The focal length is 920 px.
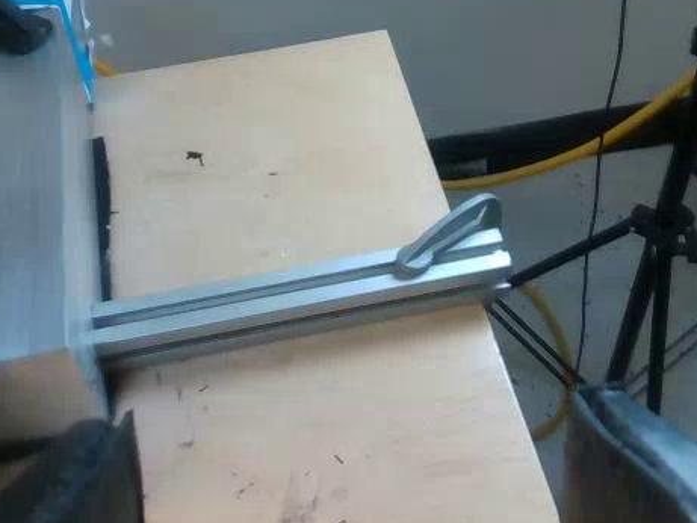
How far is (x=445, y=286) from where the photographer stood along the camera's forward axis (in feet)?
1.760

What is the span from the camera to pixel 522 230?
1530mm

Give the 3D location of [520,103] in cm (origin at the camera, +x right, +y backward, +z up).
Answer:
(26.6, -144.0, 24.5)

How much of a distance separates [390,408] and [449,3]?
2.861 feet

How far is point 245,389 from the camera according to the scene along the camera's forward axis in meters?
0.521

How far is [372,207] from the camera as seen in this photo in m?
0.601

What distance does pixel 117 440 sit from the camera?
0.105m

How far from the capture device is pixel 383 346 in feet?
1.754

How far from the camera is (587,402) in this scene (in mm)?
110

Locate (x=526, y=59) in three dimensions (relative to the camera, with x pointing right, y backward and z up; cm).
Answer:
(26.2, -137.0, 29.7)

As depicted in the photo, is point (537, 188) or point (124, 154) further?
point (537, 188)

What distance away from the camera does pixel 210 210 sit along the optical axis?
60.7cm

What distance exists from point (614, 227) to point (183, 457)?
27.05 inches

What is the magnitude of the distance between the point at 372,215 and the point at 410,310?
82 millimetres

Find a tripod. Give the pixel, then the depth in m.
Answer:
[687,156], 0.937 m

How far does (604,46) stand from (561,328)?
1.398 ft

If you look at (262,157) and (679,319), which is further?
(679,319)

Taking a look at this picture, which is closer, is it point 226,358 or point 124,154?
point 226,358

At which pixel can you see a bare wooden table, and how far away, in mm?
(284, 157), 634 mm
